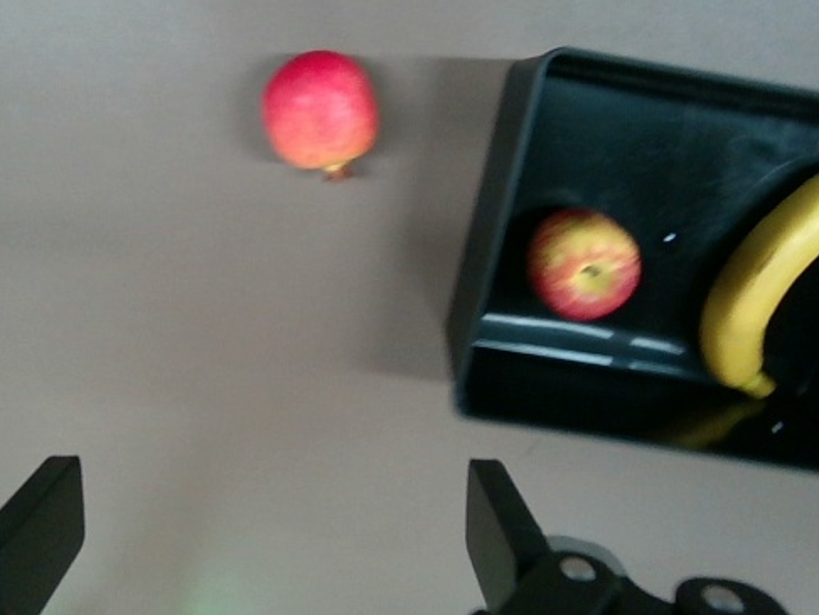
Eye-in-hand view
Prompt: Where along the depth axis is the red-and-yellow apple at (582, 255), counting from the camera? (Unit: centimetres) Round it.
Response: 43 cm

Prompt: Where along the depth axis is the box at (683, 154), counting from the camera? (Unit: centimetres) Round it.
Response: 48 cm

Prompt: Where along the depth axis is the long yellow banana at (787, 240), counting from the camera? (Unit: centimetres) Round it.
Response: 45 cm

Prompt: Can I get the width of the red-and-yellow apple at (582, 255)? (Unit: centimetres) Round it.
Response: 8 cm

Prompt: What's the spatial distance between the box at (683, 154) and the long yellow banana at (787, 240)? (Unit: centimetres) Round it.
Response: 9 cm

